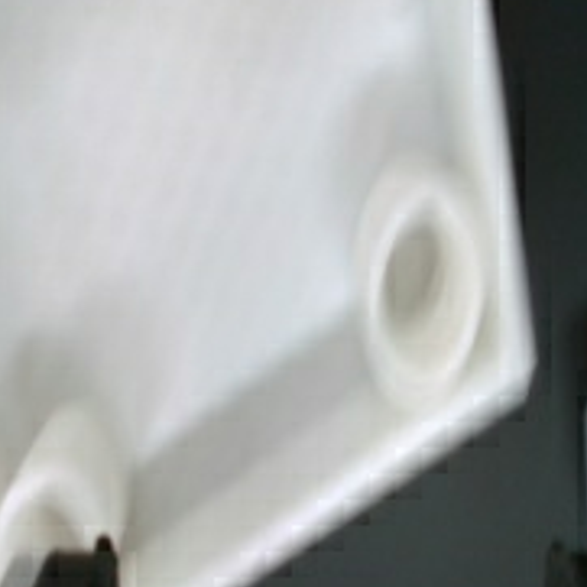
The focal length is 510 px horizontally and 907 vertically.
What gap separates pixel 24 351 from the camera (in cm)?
17.9

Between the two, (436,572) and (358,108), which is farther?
(436,572)

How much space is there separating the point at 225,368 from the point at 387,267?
0.062 meters

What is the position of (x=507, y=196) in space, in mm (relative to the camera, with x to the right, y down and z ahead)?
(75, -19, 181)

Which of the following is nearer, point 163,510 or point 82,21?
point 82,21

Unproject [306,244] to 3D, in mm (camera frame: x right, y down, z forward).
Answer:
(5, -10, 180)

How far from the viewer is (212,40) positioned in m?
0.170

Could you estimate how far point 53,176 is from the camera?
0.172 m

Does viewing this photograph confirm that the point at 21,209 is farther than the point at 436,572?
No

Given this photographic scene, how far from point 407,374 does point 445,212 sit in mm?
35

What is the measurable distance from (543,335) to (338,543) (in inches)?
3.42

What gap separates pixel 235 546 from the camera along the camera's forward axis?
191 millimetres

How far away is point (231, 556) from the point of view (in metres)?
0.191

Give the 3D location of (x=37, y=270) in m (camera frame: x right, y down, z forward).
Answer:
(-0.087, -0.004, 0.175)

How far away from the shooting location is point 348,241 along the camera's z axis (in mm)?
181

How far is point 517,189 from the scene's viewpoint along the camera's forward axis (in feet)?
0.596

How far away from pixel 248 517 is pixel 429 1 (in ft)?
0.397

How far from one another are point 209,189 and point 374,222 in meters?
0.057

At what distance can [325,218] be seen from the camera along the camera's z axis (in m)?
0.179

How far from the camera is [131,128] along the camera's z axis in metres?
0.172
